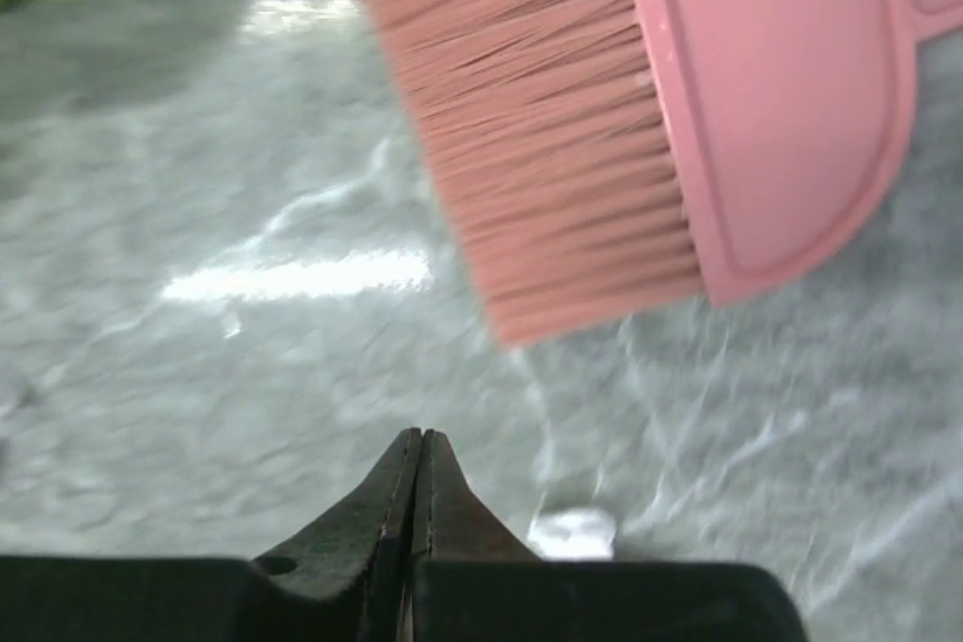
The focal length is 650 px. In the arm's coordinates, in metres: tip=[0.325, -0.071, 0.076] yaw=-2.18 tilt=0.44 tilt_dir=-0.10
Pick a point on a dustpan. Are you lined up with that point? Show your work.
Dustpan: at (785, 71)
Where the gripper would land: (478, 327)
Gap right in the picture ≈ 0.072 m
Gap up in the picture ≈ 0.076 m
Picture right, in the arm's axes = (cos(yaw), sin(yaw)) = (cos(-2.18), sin(-2.18)) = (-0.572, -0.820)
Picture up, in the arm's axes = (-sin(yaw), cos(yaw)) = (0.820, -0.572)
Move = gap right × picture right + gap up × picture up = 0.072 × (-0.572, -0.820) + 0.076 × (0.820, -0.572) = (0.021, -0.103) m
Target = tip + move = (0.325, -0.071) + (0.021, -0.103) = (0.346, -0.174) m
Length of the move = √(0.021² + (-0.103)²) = 0.105 m
Lined up (within 0.02 m)? 0.105 ≥ 0.02, so no
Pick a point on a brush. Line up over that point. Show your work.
Brush: at (644, 138)
Where the gripper would land: (478, 327)
Gap right in the picture ≈ 0.043 m
Gap up in the picture ≈ 0.061 m
Picture right, in the arm's axes = (cos(yaw), sin(yaw)) = (cos(-2.18), sin(-2.18)) = (-0.572, -0.820)
Picture up, in the arm's axes = (-sin(yaw), cos(yaw)) = (0.820, -0.572)
Move = gap right × picture right + gap up × picture up = 0.043 × (-0.572, -0.820) + 0.061 × (0.820, -0.572) = (0.025, -0.070) m
Target = tip + move = (0.325, -0.071) + (0.025, -0.070) = (0.350, -0.141) m
Length of the move = √(0.025² + (-0.070)²) = 0.074 m
Lined up already (within 0.02 m)? 0.074 ≥ 0.02, so no
